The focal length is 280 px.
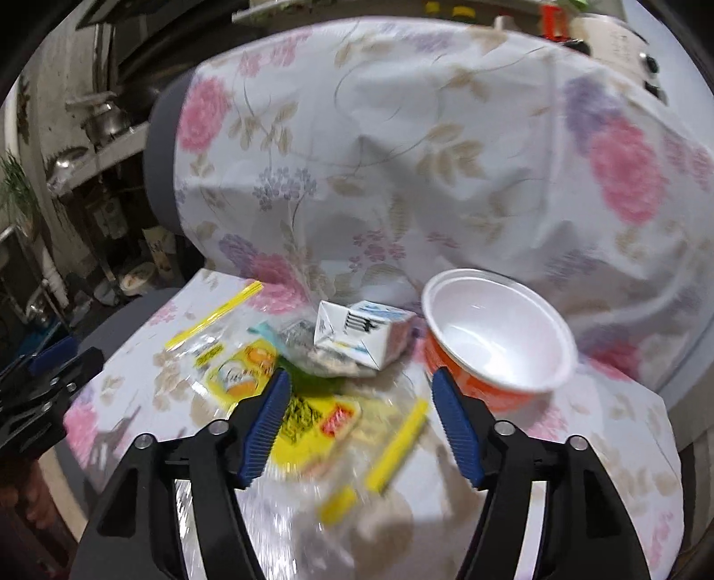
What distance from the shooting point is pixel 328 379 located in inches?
8.65

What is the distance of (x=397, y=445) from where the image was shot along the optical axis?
0.543 feet

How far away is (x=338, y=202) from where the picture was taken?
247 mm

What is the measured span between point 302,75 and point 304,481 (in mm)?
359

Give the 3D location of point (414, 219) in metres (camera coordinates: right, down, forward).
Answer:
(0.051, -0.078, 0.243)

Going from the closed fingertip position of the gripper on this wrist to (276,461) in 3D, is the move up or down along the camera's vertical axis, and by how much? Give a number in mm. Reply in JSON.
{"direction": "down", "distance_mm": 84}

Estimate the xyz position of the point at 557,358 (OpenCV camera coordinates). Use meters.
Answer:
(0.168, 0.047, 0.188)

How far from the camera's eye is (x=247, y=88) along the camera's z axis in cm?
22.1

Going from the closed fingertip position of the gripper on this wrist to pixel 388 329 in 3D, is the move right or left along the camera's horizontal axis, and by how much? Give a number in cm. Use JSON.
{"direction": "right", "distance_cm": 2.1}

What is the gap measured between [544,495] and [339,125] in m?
0.37

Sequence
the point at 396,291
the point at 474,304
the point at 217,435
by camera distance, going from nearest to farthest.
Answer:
the point at 217,435
the point at 474,304
the point at 396,291

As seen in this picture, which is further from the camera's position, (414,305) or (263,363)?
(414,305)

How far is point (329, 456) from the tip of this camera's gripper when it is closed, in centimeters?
9.6

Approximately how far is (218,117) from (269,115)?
8.7cm

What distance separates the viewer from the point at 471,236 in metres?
0.24

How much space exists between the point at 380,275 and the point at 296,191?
0.12 meters

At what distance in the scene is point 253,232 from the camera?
30.4cm

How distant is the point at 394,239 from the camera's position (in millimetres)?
261

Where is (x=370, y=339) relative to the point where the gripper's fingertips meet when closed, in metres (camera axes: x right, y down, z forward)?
(0.007, -0.009, 0.084)

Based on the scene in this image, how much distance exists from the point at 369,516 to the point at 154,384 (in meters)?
0.26

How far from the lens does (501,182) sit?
199mm

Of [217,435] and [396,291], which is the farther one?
[396,291]

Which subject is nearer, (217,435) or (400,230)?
(217,435)

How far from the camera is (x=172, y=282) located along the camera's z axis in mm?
963

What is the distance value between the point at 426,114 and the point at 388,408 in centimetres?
24.4

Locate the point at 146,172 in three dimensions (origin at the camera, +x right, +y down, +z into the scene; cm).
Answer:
(-35.2, -21.7, 31.2)

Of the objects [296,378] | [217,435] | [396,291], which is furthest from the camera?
[396,291]
